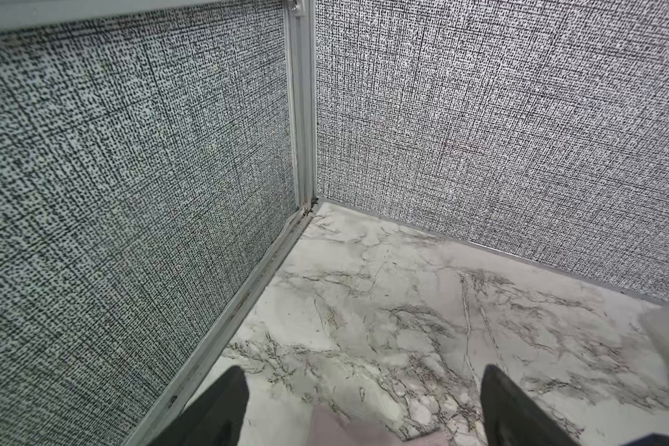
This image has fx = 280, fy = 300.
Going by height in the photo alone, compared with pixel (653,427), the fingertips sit higher.
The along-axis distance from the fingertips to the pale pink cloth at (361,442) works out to 13 cm.
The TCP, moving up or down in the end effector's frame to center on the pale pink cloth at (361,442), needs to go 30 cm down.
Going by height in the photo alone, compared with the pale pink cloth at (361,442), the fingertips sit higher.
